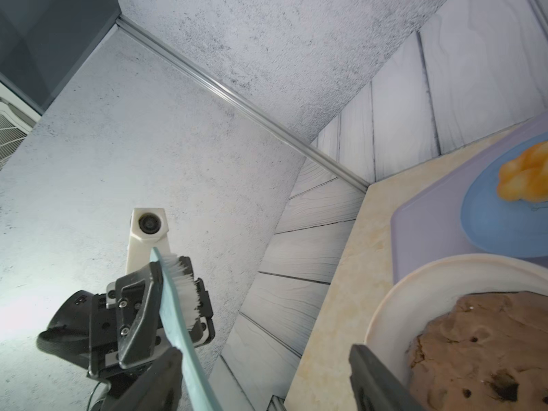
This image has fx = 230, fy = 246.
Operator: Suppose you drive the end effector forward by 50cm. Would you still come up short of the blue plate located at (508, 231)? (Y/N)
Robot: N
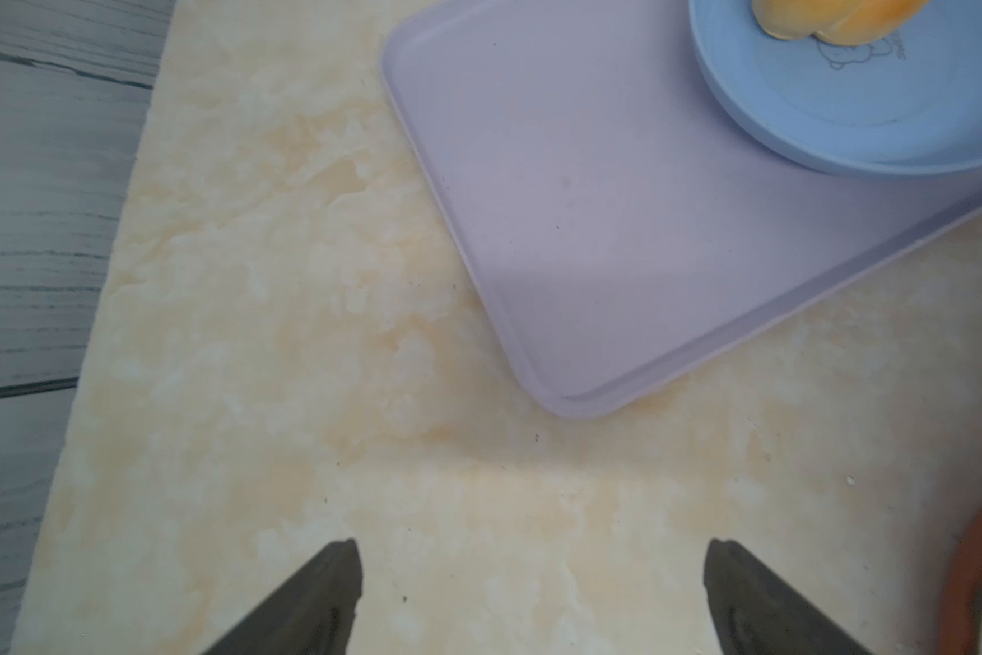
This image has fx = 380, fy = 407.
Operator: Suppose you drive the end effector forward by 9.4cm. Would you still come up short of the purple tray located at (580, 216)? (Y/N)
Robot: Y
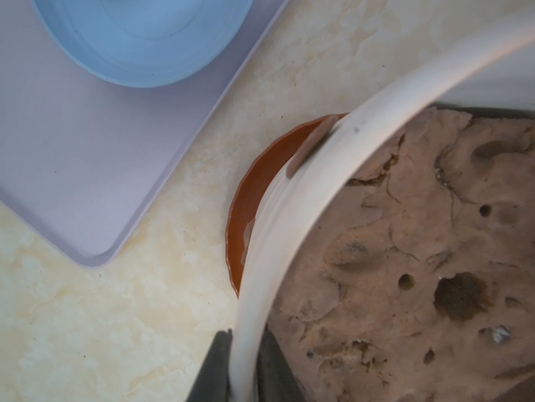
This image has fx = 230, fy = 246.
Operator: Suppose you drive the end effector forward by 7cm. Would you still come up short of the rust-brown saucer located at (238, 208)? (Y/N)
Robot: Y
